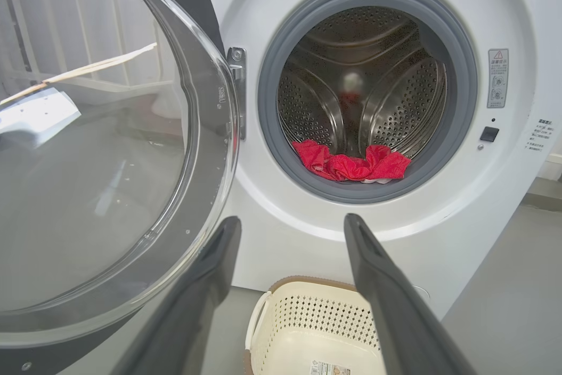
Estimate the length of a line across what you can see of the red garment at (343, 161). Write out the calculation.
Actual span ≈ 21.1 cm
Edges: (300, 158), (406, 166)
Span in the image = √((406 - 300)² + (166 - 158)²) = 106 px
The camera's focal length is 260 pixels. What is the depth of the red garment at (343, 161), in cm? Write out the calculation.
Depth = focal length · actual span / span in the image = 260 · 21.1 / 106 = 51.8 cm
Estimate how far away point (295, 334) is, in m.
0.592
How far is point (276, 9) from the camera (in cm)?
39.1
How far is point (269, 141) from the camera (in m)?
0.509
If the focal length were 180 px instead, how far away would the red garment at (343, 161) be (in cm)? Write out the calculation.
Depth = focal length · actual span / span in the image = 180 · 21.1 / 106 = 35.8 cm
